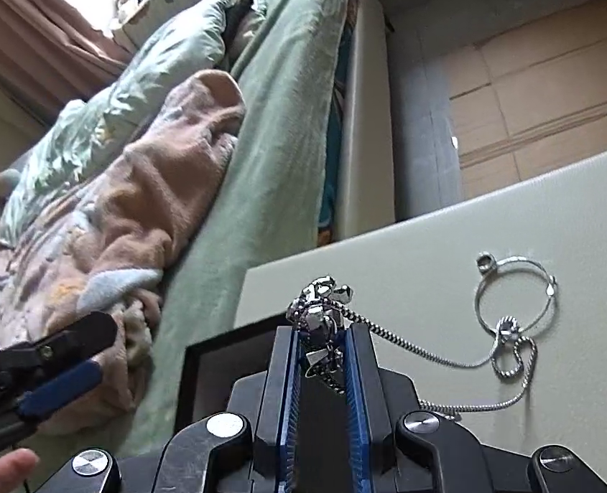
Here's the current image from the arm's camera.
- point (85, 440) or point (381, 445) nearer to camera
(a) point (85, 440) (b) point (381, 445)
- b
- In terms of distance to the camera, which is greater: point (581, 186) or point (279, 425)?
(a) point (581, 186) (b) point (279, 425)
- a
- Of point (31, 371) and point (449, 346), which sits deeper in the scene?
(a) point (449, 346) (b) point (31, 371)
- a
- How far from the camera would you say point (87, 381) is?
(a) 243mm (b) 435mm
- a
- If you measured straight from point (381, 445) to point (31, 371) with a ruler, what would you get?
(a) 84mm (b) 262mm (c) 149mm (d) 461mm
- c
